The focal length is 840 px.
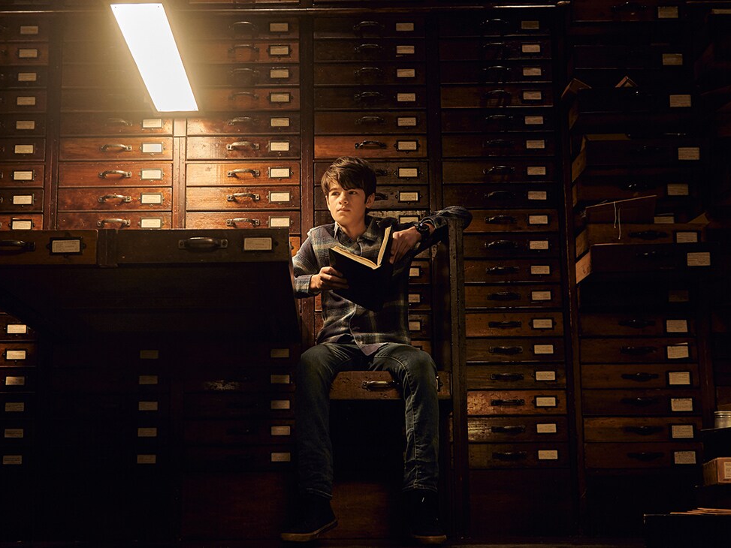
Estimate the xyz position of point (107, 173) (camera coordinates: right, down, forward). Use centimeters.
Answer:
(-121, -47, 393)

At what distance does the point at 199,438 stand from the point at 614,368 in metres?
1.87

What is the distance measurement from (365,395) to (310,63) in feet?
6.24

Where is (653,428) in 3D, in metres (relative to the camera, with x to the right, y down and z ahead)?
(1.26, 0.67, 3.71)

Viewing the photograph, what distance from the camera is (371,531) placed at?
11.2 feet

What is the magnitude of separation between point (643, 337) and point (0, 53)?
3.30 metres

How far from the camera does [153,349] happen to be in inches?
146

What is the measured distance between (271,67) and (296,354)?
4.55 feet

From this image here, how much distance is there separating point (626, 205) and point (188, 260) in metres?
2.10

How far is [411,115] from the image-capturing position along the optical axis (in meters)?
4.03

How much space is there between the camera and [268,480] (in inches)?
142

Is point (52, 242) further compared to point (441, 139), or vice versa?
point (441, 139)

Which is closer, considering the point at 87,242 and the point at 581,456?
the point at 87,242

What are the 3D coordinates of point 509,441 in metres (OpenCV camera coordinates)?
(0.63, 0.73, 3.72)

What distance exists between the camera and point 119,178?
3929 mm

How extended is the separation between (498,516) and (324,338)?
120cm

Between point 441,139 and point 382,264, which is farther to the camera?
point 441,139

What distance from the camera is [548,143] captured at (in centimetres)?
402

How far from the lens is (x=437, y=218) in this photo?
3.01 m

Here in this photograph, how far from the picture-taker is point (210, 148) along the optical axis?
3.97 metres

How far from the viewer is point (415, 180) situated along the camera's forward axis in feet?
13.0
